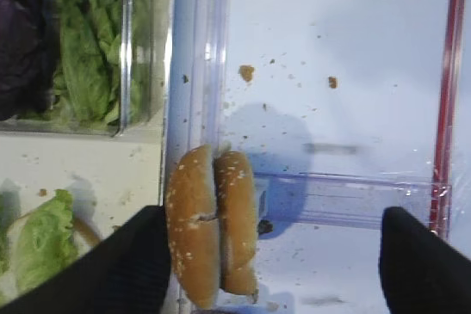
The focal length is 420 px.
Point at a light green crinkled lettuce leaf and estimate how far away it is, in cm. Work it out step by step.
Position in the image: (46, 249)
Endpoints: (17, 243), (71, 238)
Apparent size = √((71 - 17)² + (243 - 238)²) = 54 px
Actual size ≈ 3.7 cm
Distance = focal length · actual size / apparent size = 420 · 3.7 / 54 = 28.8 cm
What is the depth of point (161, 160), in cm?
31.0
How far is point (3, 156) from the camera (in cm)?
33.1
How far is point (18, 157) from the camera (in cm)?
33.0
